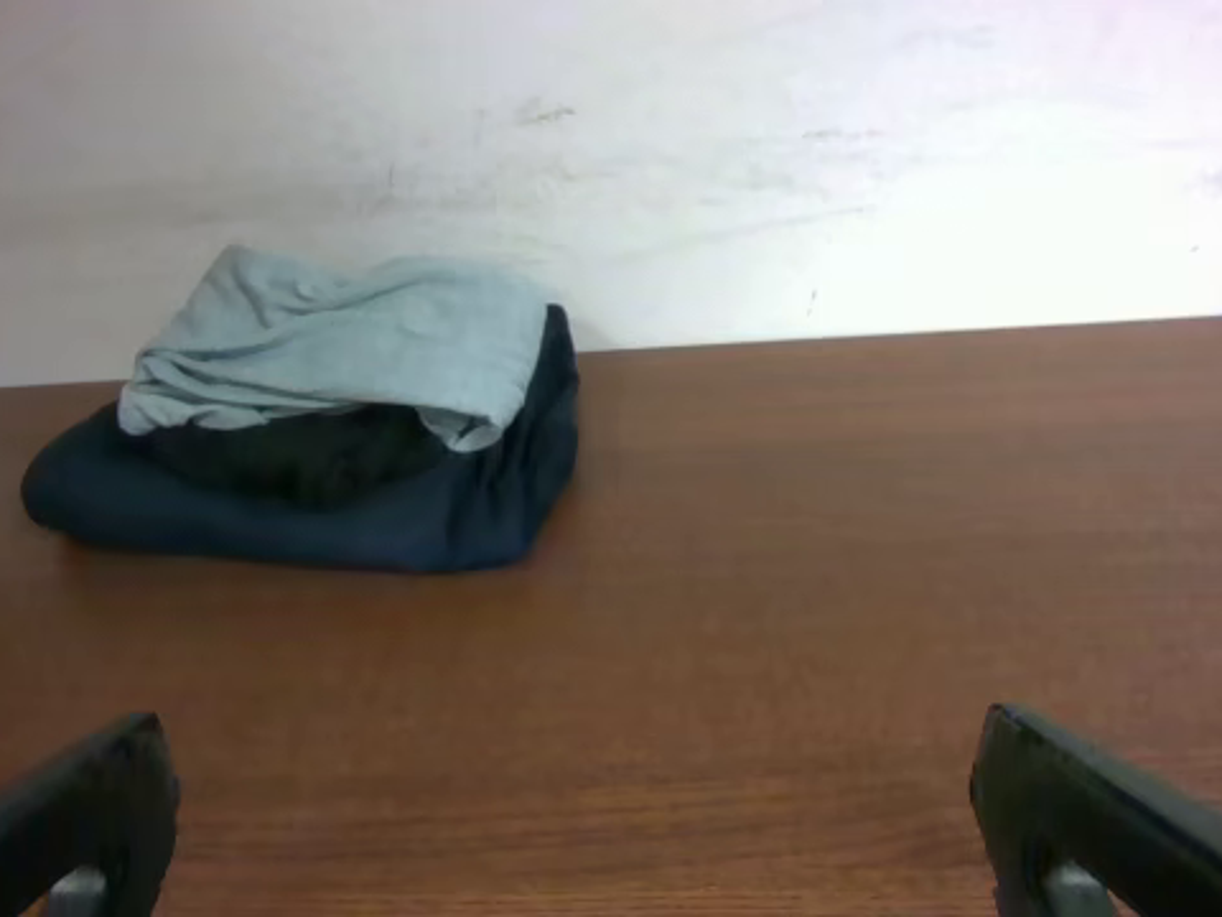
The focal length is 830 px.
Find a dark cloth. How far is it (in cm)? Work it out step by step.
Pixel: (314, 459)
Endpoints: (180, 474), (446, 447)
Size in the image = √((446 − 180)² + (474 − 447)²) = 267 px
Physical size ≈ 13.7 cm
Depth = focal length × physical size / size in the image = 830 × 13.7 / 267 = 42.6 cm
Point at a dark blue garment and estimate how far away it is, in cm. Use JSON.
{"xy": [451, 520], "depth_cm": 39.6}
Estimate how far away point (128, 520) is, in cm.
42.4
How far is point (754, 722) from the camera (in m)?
0.31
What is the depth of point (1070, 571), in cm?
37.0
